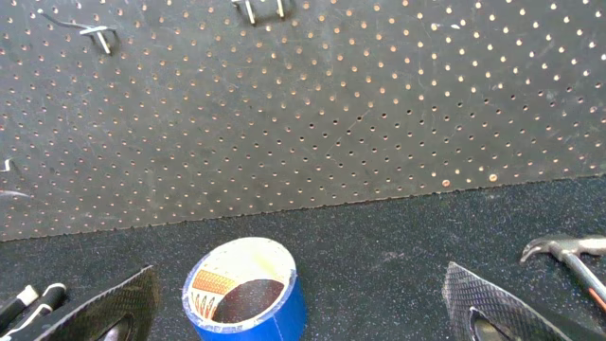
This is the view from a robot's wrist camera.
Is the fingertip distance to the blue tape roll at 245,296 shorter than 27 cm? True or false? True
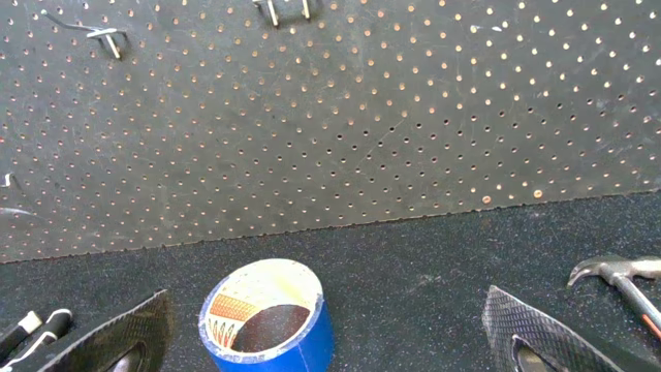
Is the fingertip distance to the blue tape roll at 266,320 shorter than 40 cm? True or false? True
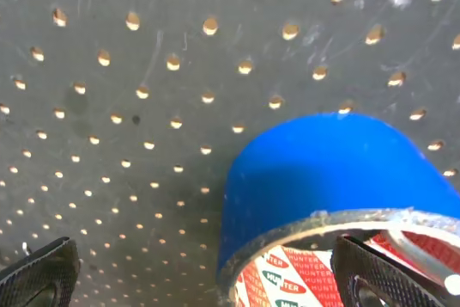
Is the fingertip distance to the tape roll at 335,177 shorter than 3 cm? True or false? False
